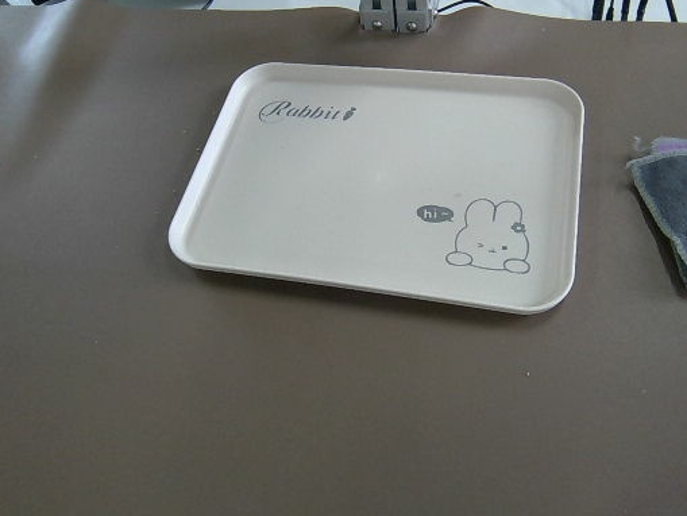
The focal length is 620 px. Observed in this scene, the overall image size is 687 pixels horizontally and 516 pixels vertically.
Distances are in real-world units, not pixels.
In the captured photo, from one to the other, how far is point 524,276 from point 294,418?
0.19m

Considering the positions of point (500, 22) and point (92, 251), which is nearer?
point (92, 251)

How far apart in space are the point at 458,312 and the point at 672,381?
142 millimetres

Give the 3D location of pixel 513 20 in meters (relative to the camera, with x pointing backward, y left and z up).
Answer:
(-0.583, -0.159, 0.222)

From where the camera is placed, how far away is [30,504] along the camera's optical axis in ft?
1.34

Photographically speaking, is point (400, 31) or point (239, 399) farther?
point (400, 31)

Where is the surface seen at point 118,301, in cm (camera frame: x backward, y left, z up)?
(-48.3, 17.3, -3.4)

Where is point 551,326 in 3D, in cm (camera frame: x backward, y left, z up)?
(-42.0, -14.1, -4.6)

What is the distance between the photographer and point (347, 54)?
0.59m

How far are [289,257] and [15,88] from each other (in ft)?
1.22

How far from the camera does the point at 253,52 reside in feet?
2.02

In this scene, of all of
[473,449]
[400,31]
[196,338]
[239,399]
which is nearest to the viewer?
[473,449]

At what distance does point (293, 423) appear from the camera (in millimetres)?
411

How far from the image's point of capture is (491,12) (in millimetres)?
592

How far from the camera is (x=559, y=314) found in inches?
16.68

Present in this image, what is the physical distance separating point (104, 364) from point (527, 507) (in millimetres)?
304

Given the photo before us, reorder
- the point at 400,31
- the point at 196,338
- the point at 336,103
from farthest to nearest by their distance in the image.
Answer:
the point at 400,31
the point at 336,103
the point at 196,338

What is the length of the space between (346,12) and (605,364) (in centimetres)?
41.5

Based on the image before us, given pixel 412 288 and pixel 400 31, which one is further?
pixel 400 31

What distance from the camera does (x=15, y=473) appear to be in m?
0.42

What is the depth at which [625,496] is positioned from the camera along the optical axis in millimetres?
358

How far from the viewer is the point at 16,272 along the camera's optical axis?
0.51m

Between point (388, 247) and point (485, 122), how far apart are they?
0.14 meters
